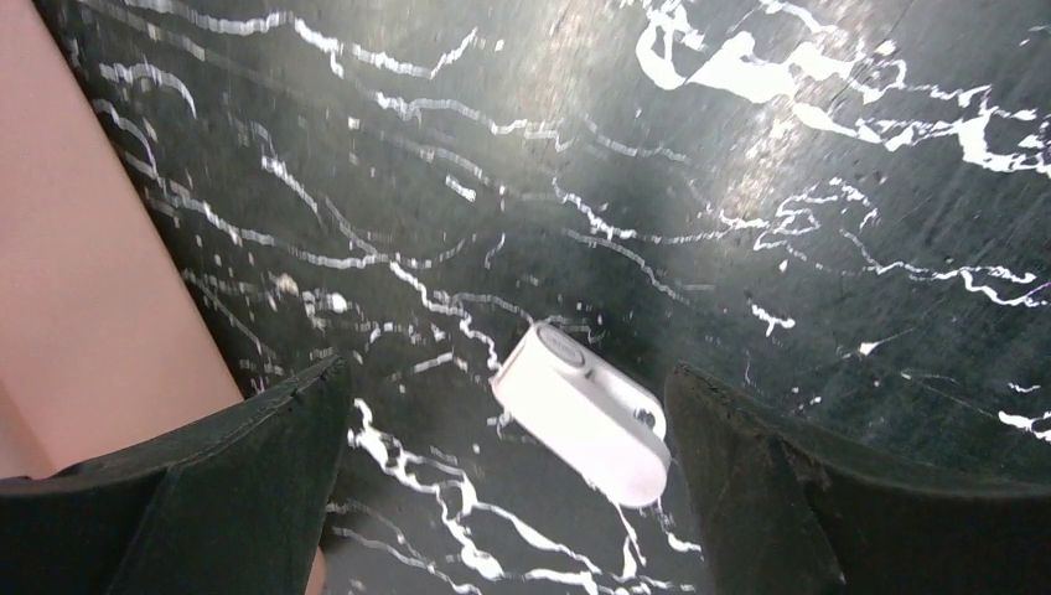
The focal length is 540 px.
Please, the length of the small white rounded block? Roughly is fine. 6 centimeters
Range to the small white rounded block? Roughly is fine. 17 centimeters
